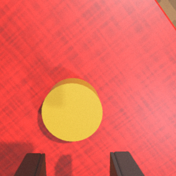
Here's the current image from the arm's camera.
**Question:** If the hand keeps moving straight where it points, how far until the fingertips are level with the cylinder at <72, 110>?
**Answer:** ~2.8 in.

